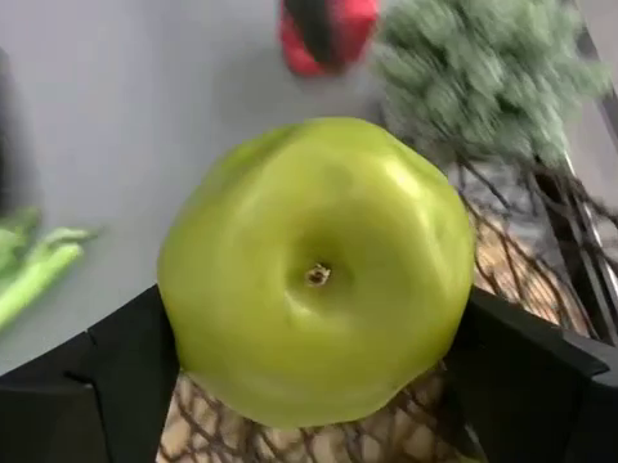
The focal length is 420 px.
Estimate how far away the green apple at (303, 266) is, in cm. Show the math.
Real size ≈ 5.9 cm
Endpoints: (198, 188), (435, 363)
Apparent size = sqrt((435 - 198)^2 + (363 - 188)^2) = 295 px
Depth = focal length * real size / apparent size = 420 * 5.9 / 295 = 8.4 cm
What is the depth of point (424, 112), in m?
0.272
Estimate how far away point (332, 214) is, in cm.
7.6
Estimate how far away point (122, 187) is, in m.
0.327
